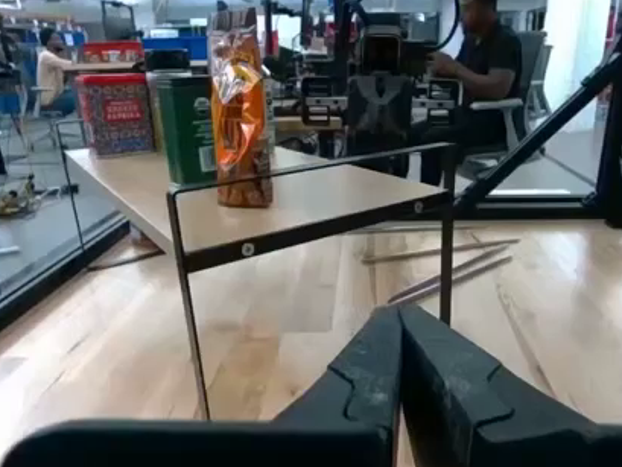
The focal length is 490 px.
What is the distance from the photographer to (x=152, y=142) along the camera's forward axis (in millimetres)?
578

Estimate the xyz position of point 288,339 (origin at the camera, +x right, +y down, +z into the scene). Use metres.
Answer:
(-0.020, 0.097, 0.452)

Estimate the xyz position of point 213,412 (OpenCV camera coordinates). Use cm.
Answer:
(-7.0, 13.1, 36.4)

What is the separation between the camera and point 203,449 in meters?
0.035

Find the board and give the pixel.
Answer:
(304,192)

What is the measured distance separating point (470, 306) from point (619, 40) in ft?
1.522

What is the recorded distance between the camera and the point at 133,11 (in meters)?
3.709

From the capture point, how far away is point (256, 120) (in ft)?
1.020

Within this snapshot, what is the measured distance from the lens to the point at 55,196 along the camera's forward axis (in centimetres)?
451.0

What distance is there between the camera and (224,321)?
0.490 metres

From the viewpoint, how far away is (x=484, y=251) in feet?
2.046

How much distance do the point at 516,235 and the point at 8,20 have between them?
480.7cm

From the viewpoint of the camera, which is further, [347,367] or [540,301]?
[540,301]

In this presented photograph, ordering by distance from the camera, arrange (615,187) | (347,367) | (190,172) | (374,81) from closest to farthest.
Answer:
(347,367), (190,172), (374,81), (615,187)

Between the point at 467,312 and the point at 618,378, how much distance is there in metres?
0.146

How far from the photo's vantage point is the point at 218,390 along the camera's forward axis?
1.274 ft

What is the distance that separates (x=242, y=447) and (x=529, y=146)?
75.1 centimetres

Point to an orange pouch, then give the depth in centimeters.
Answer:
[239, 123], 31.9 centimeters

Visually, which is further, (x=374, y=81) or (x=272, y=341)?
(x=374, y=81)
